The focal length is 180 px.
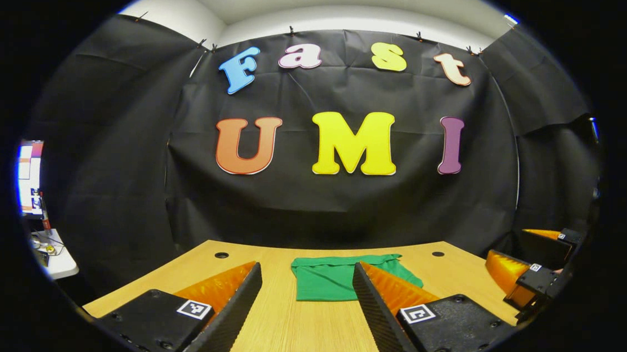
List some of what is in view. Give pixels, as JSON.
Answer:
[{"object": "wooden table", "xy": [306, 340]}]

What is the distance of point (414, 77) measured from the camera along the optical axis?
0.651 m

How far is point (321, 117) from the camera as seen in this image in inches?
27.04

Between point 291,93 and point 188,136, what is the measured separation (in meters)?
0.536

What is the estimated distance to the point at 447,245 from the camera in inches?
21.30

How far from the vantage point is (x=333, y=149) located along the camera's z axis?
0.684 m

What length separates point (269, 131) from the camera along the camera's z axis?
69.5cm

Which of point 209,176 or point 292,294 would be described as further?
point 209,176

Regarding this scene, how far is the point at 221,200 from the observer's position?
26.95 inches

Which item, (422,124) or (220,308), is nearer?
(220,308)

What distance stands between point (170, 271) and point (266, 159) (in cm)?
58.1

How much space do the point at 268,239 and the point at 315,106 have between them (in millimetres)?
663

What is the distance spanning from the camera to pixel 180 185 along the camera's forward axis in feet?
2.241

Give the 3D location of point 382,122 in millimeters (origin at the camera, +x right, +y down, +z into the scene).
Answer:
(286, -256, 671)

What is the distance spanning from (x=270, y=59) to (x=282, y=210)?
832 millimetres

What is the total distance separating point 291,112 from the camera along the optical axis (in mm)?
694

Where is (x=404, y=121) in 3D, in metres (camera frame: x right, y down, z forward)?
(0.389, -0.273, 0.665)

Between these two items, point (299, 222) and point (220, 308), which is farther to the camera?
point (299, 222)
